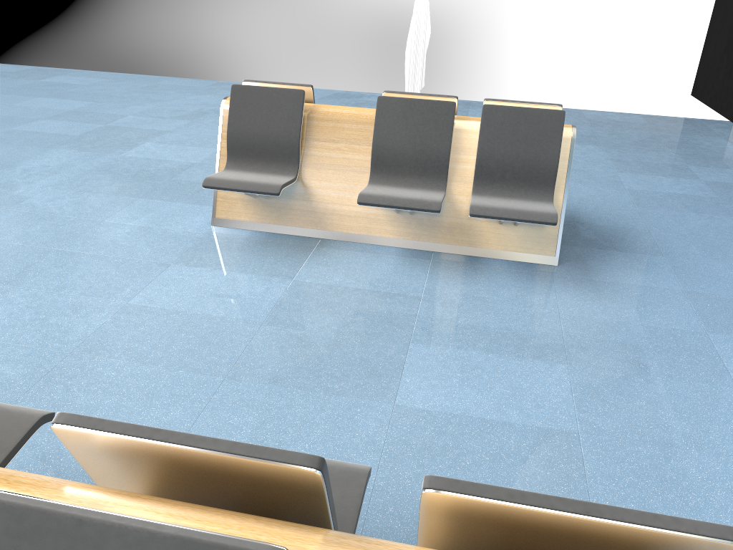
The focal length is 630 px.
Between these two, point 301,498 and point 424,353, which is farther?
point 424,353

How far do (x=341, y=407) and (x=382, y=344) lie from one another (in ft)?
1.72

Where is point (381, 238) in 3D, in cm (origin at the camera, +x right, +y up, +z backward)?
(10, 23, -410)

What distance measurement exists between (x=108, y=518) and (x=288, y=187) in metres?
3.39

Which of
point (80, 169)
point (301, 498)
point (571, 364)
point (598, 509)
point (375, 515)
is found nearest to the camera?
point (598, 509)

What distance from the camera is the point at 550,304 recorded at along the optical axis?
347cm

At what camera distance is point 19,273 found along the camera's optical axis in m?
3.54

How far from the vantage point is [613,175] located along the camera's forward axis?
5.79 metres

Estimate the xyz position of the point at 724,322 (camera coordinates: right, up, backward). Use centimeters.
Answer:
(190, -25, -337)

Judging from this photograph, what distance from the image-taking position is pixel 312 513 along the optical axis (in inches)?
45.9

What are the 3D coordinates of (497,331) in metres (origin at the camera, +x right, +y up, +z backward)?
(0.66, -0.29, -3.18)

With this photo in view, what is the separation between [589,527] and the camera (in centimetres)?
98

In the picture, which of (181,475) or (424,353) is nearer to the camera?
(181,475)

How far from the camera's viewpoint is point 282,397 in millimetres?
2632

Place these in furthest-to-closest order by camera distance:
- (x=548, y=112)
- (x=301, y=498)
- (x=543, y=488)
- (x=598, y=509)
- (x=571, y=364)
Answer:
(x=548, y=112), (x=571, y=364), (x=543, y=488), (x=301, y=498), (x=598, y=509)

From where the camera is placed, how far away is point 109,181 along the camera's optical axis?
5027 mm

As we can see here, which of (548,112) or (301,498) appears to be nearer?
(301,498)

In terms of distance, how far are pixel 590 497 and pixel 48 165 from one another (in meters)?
4.95

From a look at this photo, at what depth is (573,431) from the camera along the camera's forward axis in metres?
2.51

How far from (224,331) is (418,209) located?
4.33 feet

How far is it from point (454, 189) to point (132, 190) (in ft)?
8.22

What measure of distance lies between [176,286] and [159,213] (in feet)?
3.87

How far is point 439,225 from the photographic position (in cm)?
403
